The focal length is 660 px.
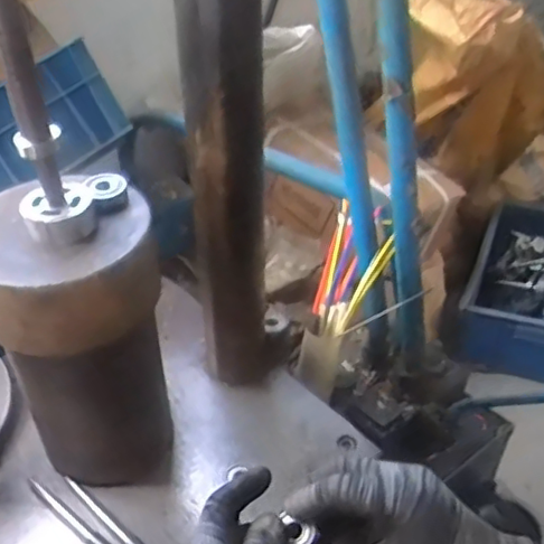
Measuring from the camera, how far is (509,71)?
116.0 centimetres

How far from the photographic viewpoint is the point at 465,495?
89.0cm

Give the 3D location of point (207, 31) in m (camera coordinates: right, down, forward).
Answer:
(-0.048, -0.167, 0.504)

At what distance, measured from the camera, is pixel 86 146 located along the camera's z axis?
793 millimetres

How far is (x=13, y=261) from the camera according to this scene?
1.525 feet

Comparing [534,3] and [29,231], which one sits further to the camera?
[534,3]

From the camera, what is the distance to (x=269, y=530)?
0.425 metres

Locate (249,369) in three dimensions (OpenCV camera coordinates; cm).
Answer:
(-2.5, 10.6, 70.5)

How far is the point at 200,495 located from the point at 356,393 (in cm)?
28.1

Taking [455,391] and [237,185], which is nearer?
[237,185]

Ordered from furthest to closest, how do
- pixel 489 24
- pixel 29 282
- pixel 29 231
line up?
pixel 489 24, pixel 29 231, pixel 29 282

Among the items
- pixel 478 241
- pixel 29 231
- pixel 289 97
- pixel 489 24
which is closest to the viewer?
pixel 29 231

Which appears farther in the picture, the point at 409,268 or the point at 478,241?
the point at 478,241

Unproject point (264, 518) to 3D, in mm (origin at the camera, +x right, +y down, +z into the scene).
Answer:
(-5, 168, 434)

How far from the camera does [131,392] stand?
1.943 feet

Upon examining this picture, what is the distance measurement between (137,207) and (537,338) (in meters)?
0.924

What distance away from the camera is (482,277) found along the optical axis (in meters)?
1.364

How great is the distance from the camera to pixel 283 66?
3.986 ft

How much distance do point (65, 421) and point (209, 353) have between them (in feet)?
0.663

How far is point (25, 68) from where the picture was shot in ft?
1.415

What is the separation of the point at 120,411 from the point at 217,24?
326 mm

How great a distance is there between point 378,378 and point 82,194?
46.2 centimetres

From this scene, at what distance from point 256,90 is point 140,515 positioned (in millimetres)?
373
